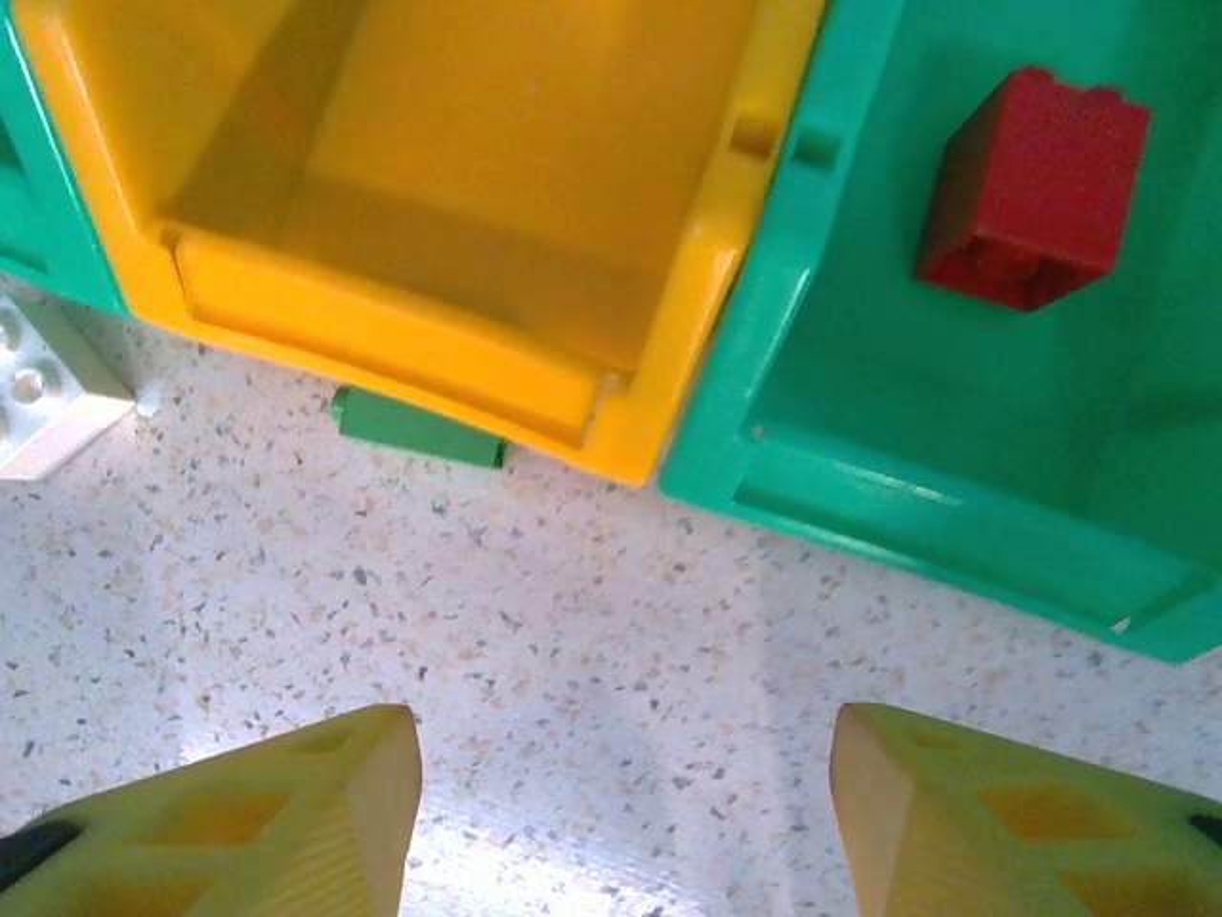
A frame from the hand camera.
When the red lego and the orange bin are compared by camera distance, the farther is the orange bin.
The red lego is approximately 0.044 meters in width.
